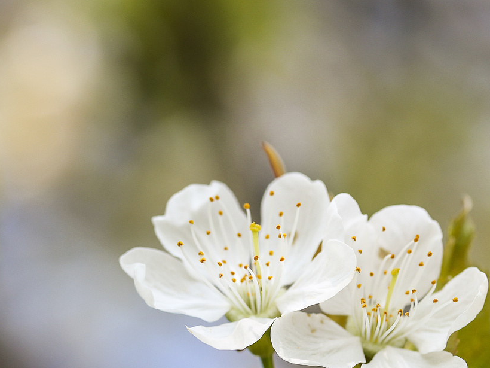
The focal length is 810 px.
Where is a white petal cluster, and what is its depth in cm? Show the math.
Position in the image: (309, 277)
Opposite edges: (128, 251), (468, 321)
Size in pixels = √((468 − 128)² + (321 − 251)²) = 347 px
Physical size ≈ 4.6 cm
Distance from the camera = focal length × physical size ÷ size in pixels = 810 × 4.6 ÷ 347 = 10.7 cm
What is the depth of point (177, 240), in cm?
11.3
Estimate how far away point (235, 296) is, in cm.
11.0
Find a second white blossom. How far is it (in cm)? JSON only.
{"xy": [388, 304], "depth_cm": 10.9}
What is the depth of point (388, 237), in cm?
10.9
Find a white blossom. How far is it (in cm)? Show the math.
Position in the image: (242, 258)
Opposite edges: (131, 277), (340, 240)
Size in pixels = √((340 − 131)² + (277 − 240)²) = 212 px
Physical size ≈ 2.9 cm
Distance from the camera = focal length × physical size ÷ size in pixels = 810 × 2.9 ÷ 212 = 11.1 cm
